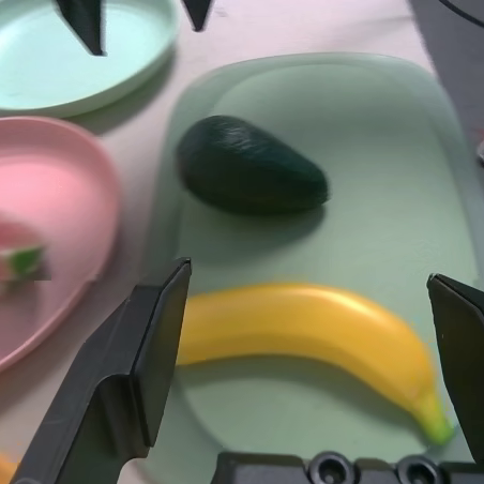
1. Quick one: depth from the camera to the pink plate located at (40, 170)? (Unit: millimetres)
292 millimetres
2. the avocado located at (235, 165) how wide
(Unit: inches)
1.9 inches
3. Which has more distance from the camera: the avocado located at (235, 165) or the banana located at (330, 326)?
the avocado
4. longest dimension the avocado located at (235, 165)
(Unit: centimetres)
8.5 centimetres
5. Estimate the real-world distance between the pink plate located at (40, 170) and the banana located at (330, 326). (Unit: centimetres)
23.3 centimetres
